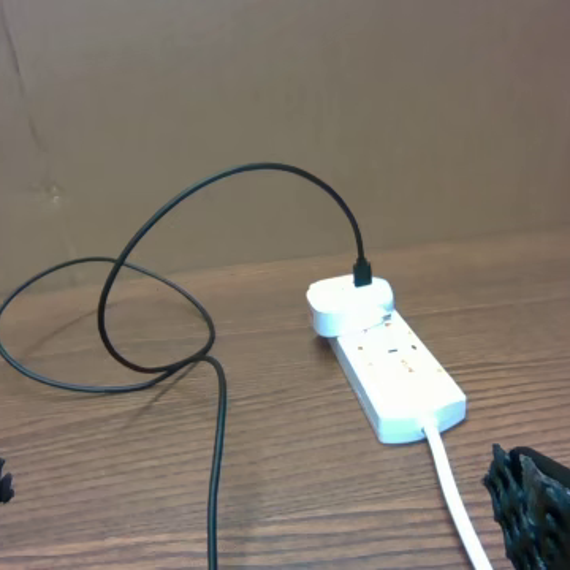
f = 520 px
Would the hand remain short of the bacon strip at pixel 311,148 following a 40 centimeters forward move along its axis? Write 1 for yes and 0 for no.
no bacon strip visible

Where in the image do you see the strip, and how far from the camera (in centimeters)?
390,364, 38 centimeters

